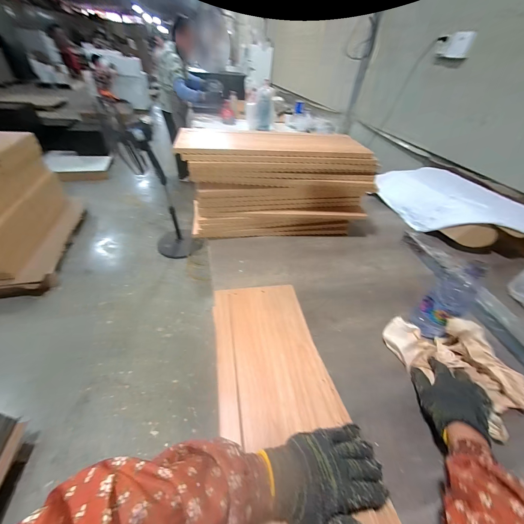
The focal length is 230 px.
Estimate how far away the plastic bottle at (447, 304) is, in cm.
46.7
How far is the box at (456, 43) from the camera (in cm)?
100.5
